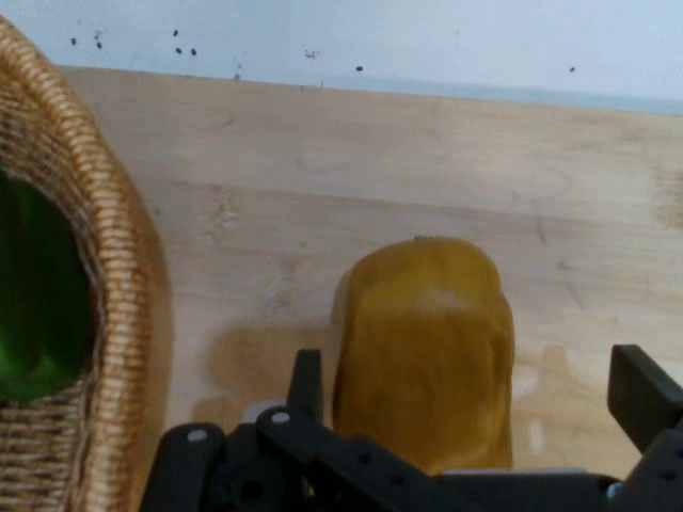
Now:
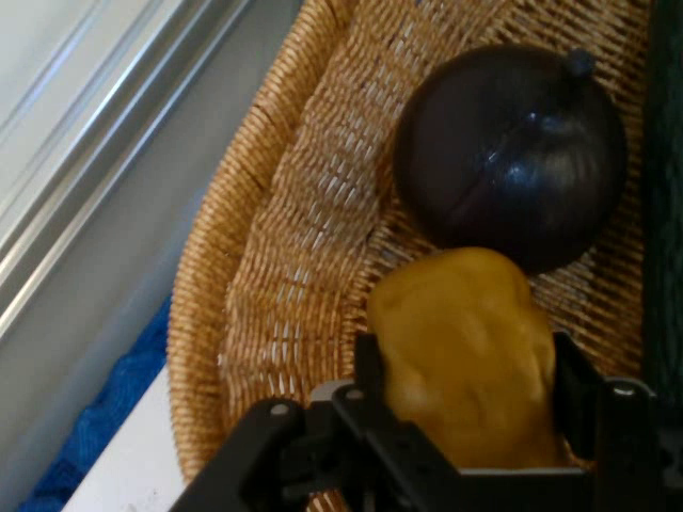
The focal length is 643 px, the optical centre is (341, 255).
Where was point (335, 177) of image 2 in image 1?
out of view
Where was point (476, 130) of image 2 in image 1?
out of view
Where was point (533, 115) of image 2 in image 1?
out of view
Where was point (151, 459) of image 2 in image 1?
out of view
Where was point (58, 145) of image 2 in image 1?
out of view
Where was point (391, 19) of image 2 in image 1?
out of view
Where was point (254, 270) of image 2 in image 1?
out of view
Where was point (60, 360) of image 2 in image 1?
out of view
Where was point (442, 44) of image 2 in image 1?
out of view
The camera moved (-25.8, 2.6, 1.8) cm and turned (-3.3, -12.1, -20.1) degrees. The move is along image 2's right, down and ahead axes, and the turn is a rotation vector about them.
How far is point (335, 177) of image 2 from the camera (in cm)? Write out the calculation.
In image 1: out of view, so can't triangulate
Depth by eye ≈ 26.4 cm
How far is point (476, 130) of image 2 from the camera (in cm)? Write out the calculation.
In image 1: out of view, so can't triangulate
Depth by eye ≈ 20.6 cm
